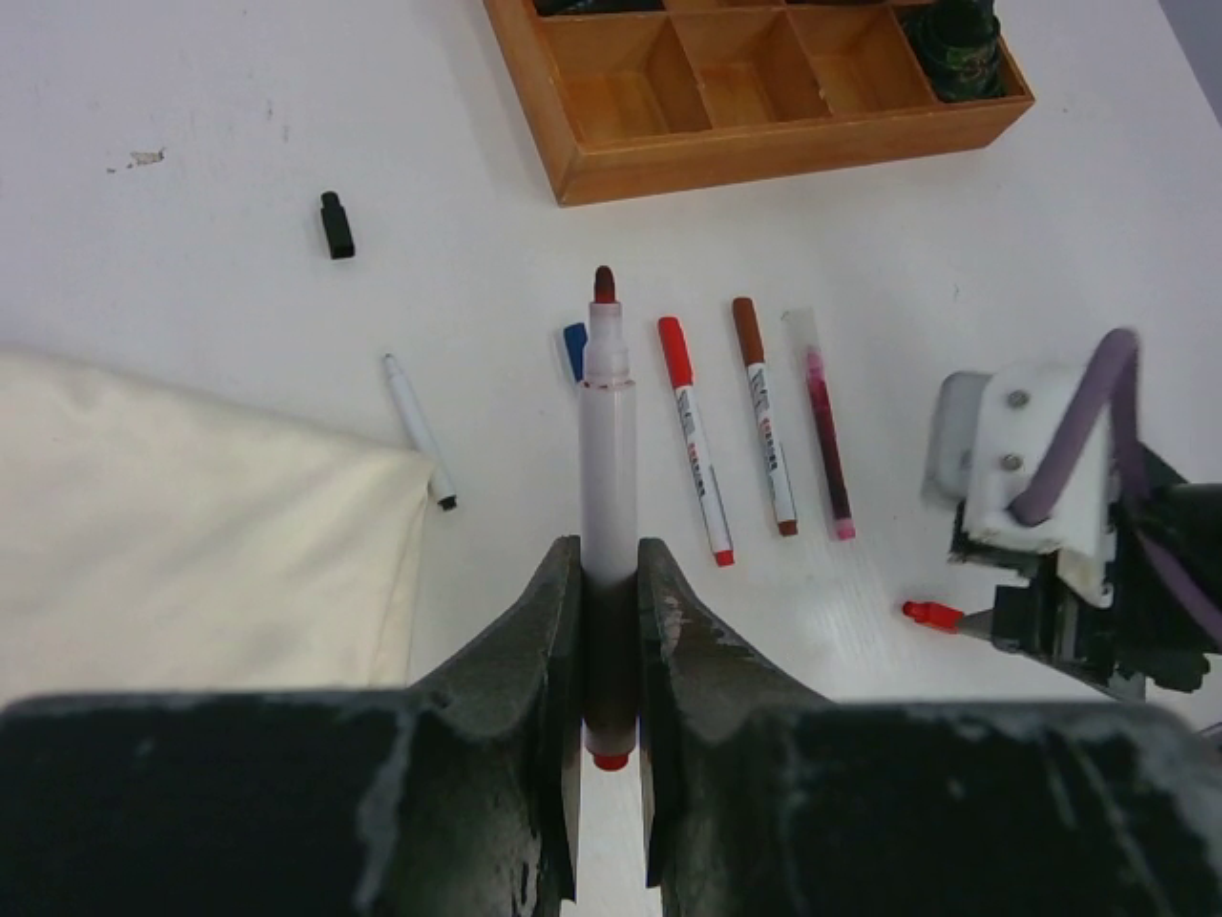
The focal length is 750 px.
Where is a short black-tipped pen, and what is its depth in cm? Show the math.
Pixel: (417, 430)
Opposite edges: (385, 354), (452, 509)
Apparent span = √((452 - 385)² + (509 - 354)²) = 169 px
Physical span ≈ 8.5 cm
Depth = focal length · physical span / apparent span = 750 · 8.5 / 169 = 37.7 cm
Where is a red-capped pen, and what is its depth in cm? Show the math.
Pixel: (692, 440)
Opposite edges: (667, 315), (724, 567)
Apparent span = √((724 - 667)² + (567 - 315)²) = 258 px
Physical span ≈ 14.2 cm
Depth = focal length · physical span / apparent span = 750 · 14.2 / 258 = 41.3 cm
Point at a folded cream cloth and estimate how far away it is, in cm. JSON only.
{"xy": [172, 516], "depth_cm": 31.3}
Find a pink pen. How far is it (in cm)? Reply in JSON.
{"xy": [825, 421], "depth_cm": 43.1}
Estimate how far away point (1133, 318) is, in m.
0.544
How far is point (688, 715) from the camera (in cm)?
6.6
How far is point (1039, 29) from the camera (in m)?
0.616
